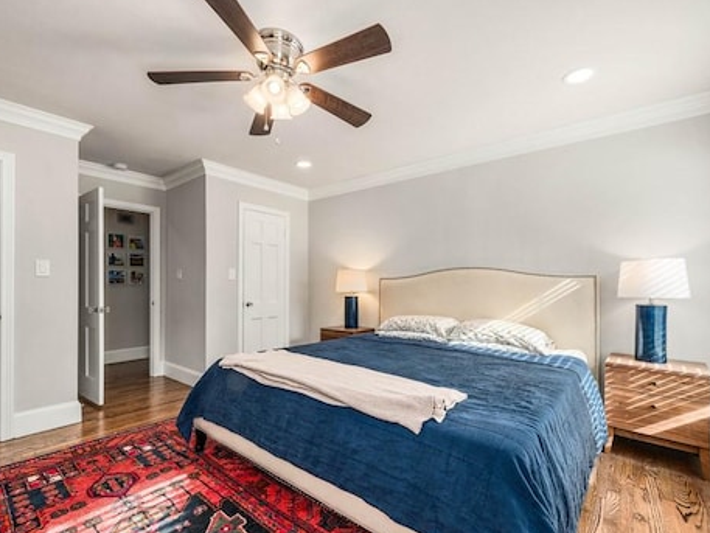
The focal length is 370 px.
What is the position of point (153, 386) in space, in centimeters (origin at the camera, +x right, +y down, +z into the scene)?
(-228, 137, 415)

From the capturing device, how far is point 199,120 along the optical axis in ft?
10.0

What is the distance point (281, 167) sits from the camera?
4.24m

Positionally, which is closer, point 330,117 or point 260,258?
point 330,117

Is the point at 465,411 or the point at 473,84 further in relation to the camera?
the point at 473,84

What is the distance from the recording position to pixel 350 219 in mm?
4769

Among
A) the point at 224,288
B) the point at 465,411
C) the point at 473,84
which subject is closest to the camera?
the point at 465,411

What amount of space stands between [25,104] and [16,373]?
2.00m

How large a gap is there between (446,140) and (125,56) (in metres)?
2.48

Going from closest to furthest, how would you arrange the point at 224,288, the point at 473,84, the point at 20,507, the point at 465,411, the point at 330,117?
the point at 465,411 < the point at 20,507 < the point at 473,84 < the point at 330,117 < the point at 224,288

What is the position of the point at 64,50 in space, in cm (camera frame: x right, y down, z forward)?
(-163, -120, 216)

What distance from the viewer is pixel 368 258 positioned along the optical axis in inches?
180

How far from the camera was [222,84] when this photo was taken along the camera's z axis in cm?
252

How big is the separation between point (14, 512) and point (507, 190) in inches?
158

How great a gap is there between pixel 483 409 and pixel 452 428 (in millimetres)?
242

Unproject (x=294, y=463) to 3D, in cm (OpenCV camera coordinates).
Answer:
(-29, 94, 172)

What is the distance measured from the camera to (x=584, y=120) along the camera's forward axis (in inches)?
119

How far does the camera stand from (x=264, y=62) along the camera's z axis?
1.90 metres

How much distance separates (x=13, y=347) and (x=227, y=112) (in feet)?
7.81

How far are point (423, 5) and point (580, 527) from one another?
2578 millimetres

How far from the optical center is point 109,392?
391cm

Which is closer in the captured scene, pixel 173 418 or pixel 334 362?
pixel 334 362

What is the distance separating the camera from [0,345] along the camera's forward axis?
2699mm
